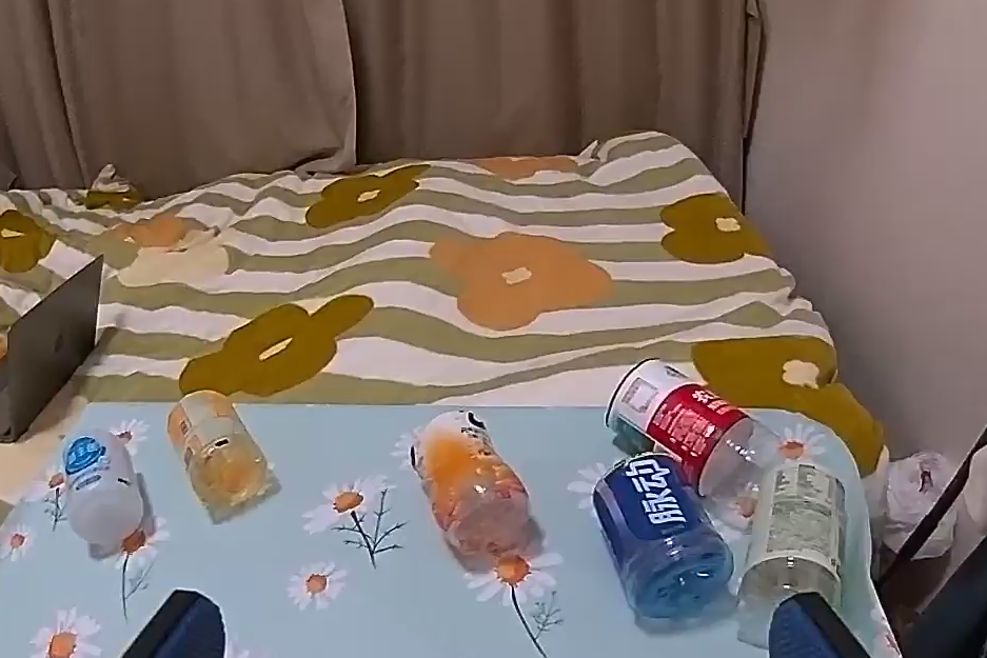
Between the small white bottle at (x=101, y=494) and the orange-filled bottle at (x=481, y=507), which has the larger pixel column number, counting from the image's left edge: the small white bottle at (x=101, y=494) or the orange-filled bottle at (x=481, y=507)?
the orange-filled bottle
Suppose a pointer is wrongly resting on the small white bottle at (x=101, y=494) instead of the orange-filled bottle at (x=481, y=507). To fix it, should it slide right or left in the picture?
right
